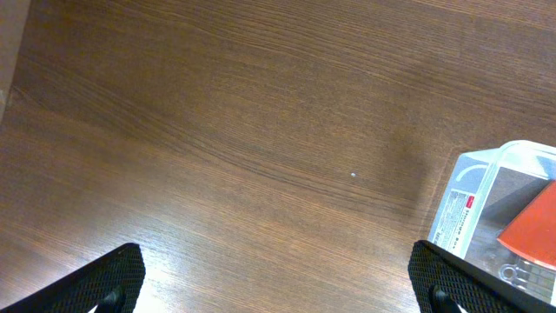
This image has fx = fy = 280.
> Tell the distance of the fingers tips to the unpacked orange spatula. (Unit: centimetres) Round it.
about 36 cm
